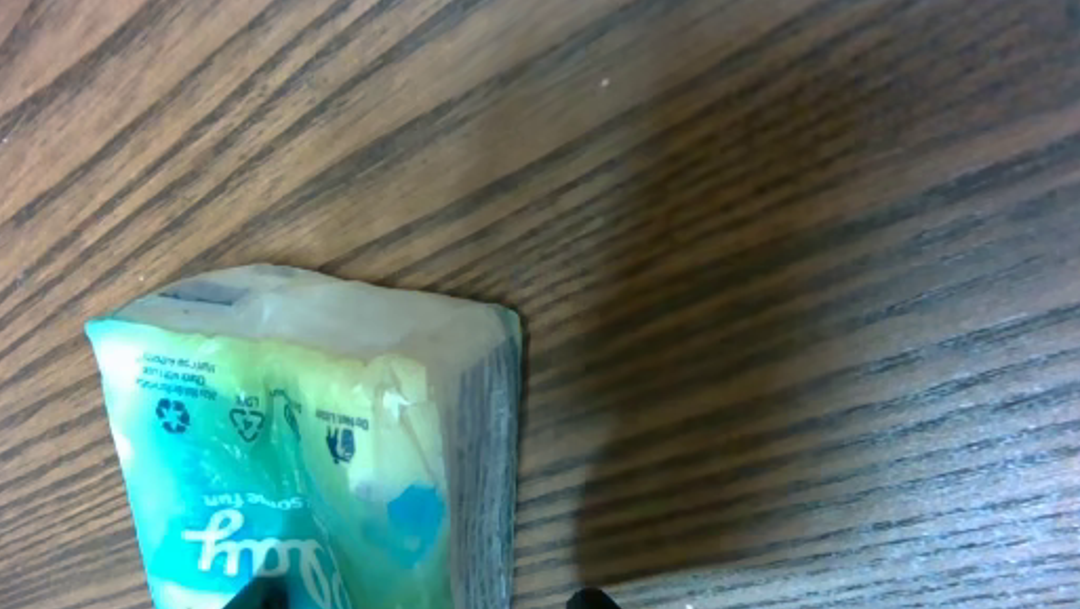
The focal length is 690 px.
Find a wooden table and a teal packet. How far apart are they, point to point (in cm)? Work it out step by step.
Wooden table: at (832, 312), depth ~ 7.8 cm
Teal packet: at (314, 492), depth ~ 8.3 cm
Gap in the image plane ~ 6.4 cm
Depth gap = 8.3 - 7.8 = 0.5 cm
Total distance = sqrt(gap in the image plane**2 + depth gap**2) = sqrt(6.4**2 + 0.5**2) = 6.4 cm
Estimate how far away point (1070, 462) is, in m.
0.075
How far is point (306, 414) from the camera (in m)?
0.078
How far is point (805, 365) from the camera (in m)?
0.081
